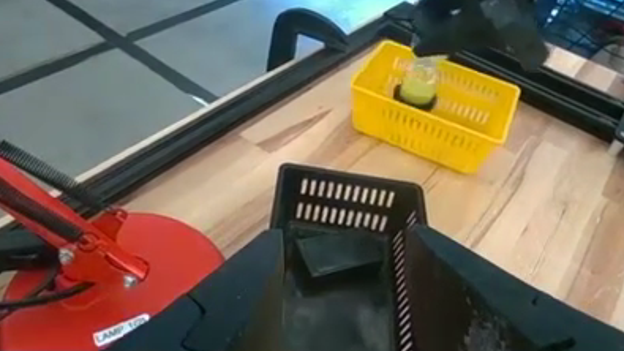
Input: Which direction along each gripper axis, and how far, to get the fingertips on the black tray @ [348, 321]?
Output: right 2.1 cm, down 17.6 cm, forward 20.4 cm
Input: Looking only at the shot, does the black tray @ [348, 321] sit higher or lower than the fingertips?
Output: lower
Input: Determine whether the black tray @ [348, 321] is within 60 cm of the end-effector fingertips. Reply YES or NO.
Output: YES
